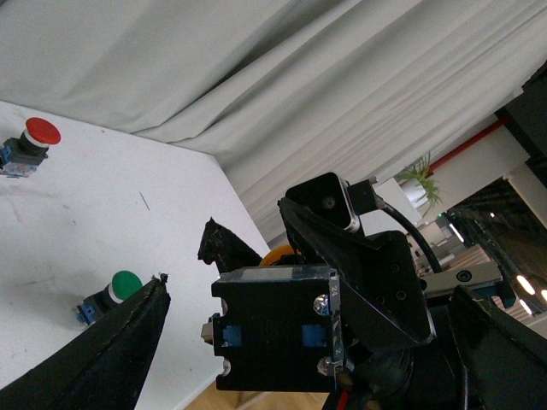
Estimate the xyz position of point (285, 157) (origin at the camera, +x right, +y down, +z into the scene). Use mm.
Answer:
(32, -151, 993)

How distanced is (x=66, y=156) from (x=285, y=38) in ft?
1.396

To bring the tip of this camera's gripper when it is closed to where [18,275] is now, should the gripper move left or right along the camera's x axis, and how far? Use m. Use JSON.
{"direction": "left", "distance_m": 0.276}

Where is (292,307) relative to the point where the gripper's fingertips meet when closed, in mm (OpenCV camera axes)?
(-3, 8, 1)

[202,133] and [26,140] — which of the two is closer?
[26,140]

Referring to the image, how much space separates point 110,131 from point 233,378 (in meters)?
0.641

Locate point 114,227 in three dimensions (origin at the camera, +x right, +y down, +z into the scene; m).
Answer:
(-0.241, 0.027, 0.511)

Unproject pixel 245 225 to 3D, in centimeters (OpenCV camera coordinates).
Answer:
(-7.8, 4.2, 93.9)

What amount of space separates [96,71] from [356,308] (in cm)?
50.2

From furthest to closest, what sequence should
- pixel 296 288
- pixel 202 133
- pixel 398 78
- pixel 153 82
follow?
pixel 398 78 → pixel 202 133 → pixel 153 82 → pixel 296 288

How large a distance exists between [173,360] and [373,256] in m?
0.384

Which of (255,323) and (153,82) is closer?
(255,323)

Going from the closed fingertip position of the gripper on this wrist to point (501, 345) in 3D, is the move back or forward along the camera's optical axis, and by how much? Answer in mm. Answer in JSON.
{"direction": "back", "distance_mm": 23}

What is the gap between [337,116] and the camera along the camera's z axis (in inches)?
35.56

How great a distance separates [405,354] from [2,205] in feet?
1.426

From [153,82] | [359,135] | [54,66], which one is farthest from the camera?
[359,135]

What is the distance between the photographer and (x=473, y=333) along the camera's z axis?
0.288 feet

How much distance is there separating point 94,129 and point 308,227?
0.570 metres

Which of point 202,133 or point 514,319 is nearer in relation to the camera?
point 514,319

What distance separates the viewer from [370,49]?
0.821 metres

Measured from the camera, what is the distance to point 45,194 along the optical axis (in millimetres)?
438

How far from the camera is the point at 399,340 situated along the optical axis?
0.453 ft

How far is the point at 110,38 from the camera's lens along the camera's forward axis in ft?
1.431

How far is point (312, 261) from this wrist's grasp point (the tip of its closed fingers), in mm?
56

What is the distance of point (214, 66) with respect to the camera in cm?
59.4

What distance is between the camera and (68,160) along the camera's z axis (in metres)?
0.506

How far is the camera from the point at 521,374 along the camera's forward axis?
74mm
